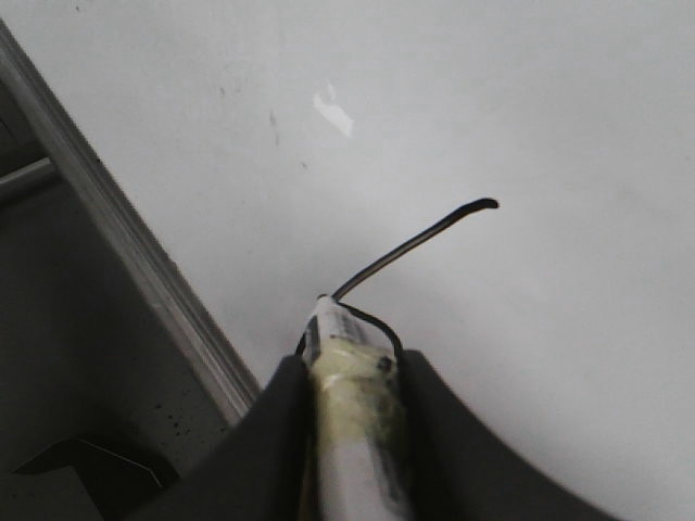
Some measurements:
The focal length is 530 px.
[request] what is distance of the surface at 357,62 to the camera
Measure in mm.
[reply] ~178 mm
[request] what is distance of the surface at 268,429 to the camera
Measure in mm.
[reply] ~83 mm
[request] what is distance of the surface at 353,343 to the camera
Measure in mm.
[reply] ~108 mm
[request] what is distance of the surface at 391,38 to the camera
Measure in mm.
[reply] ~172 mm
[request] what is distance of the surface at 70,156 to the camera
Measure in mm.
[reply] ~235 mm
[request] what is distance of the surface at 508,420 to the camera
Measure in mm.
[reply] ~159 mm
